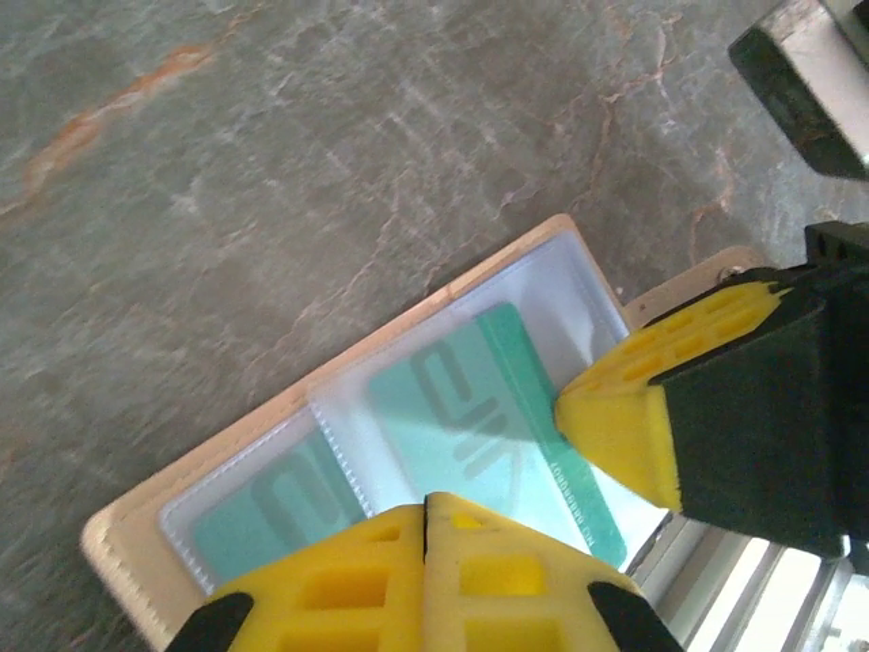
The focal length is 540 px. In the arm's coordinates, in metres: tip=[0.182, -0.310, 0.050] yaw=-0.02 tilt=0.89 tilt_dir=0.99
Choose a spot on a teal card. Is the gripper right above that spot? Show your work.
Teal card: at (300, 501)
Going straight down, the gripper lands at: (352, 514)
Offset right in the picture ≈ -0.012 m
Offset up in the picture ≈ 0.003 m
Picture right, in the arm's axes = (cos(yaw), sin(yaw)) = (cos(-0.02), sin(-0.02)) = (1.000, -0.020)
Picture up, in the arm's axes = (-sin(yaw), cos(yaw)) = (0.020, 1.000)
Move = offset right × picture right + offset up × picture up = -0.012 × (1.000, -0.020) + 0.003 × (0.020, 1.000) = (-0.012, 0.003) m
New position = tip + move = (0.182, -0.310) + (-0.012, 0.003) = (0.170, -0.307) m
Length of the move = √((-0.012)² + 0.003²) = 0.012 m
Lined up (within 0.02 m)? 0.012 < 0.02, so yes
